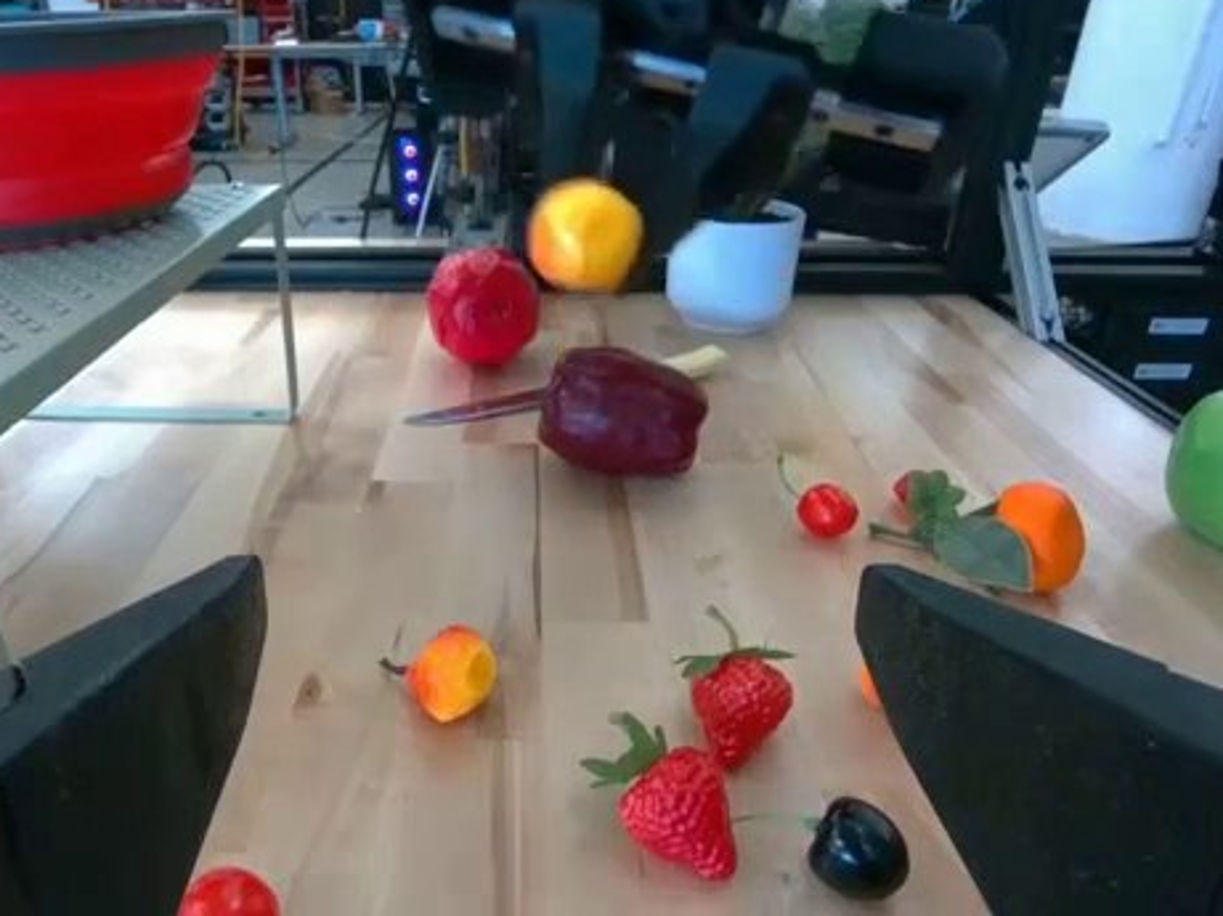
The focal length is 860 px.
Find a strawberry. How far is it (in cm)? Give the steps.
Position in the image: (677, 824)
Opposite edges: (643, 845), (694, 749)
Span in pixels = √((694 - 643)² + (845 - 749)²) = 109 px
Actual span ≈ 3.1 cm
Depth = focal length × actual span / span in pixels = 860 × 3.1 / 109 = 24.5 cm
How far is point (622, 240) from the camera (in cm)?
21.3
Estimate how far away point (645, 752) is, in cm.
28.3
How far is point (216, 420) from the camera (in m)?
0.513
